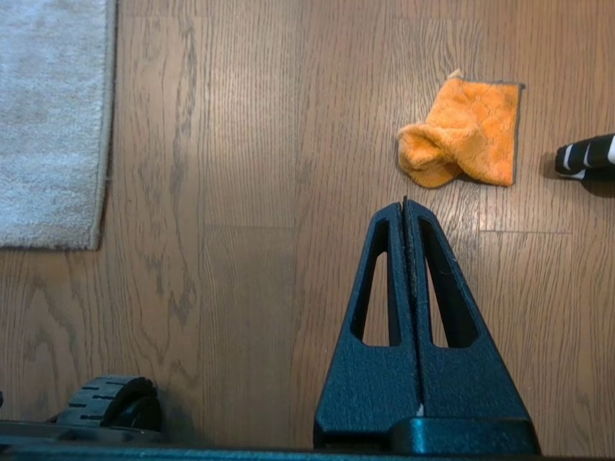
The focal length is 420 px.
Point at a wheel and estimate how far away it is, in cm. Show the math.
Position in the image: (115, 402)
Edges: (71, 398), (159, 404)
Size in the image = √((159 - 71)² + (404 - 398)²) = 88 px
Physical size ≈ 10.1 cm
Depth = focal length × physical size / size in the image = 420 × 10.1 / 88 = 48.2 cm
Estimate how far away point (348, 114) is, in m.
0.58
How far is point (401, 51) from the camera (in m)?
0.58
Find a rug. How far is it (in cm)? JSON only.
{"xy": [36, 43], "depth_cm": 58.6}
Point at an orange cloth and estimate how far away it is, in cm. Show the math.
Position in the image: (462, 141)
Edges: (454, 177), (461, 78)
Size in the image = √((461 - 454)² + (177 - 78)²) = 99 px
Physical size ≈ 13.3 cm
Depth = focal length × physical size / size in the image = 420 × 13.3 / 99 = 56.4 cm
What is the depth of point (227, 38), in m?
0.59
